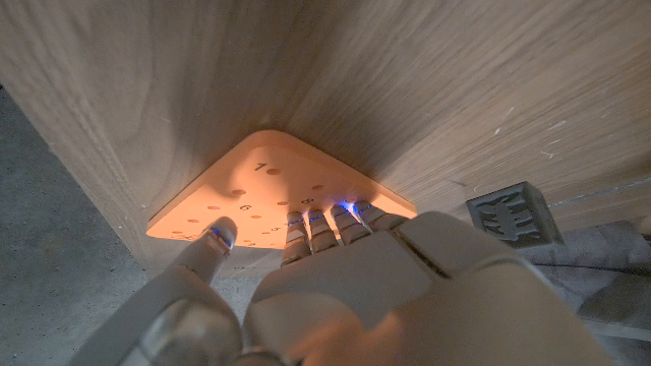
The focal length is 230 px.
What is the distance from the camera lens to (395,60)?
6.5cm

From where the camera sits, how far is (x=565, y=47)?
64 millimetres

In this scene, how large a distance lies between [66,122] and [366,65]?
10.4 cm

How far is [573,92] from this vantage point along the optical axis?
0.077 metres

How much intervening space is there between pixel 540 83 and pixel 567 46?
12 mm

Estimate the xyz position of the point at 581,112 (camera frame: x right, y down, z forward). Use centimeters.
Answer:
(9.7, -2.6, 8.5)

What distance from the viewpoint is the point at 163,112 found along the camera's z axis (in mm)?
77

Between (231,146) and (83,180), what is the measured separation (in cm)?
8.0

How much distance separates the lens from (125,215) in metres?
0.145

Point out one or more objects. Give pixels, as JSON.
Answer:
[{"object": "board", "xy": [245, 188]}]

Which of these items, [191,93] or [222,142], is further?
[222,142]

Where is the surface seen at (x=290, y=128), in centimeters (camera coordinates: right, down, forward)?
(-1.1, -2.1, 8.6)

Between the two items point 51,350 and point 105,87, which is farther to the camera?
point 51,350

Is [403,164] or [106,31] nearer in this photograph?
[106,31]

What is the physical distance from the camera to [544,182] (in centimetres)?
12.8

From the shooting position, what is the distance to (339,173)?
0.103 meters

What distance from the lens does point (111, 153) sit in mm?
94
